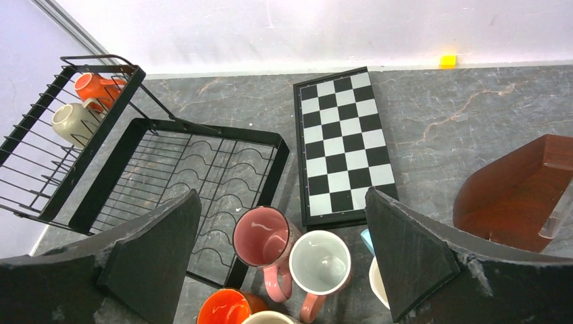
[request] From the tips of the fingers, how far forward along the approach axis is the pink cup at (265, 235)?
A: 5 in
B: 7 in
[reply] A
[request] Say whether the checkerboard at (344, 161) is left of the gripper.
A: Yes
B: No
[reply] B
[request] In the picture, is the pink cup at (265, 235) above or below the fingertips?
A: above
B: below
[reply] B
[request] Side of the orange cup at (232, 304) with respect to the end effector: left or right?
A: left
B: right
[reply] A
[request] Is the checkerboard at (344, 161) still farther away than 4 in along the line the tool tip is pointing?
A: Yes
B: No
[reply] A
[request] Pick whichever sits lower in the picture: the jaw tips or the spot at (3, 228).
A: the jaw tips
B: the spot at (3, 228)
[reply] B
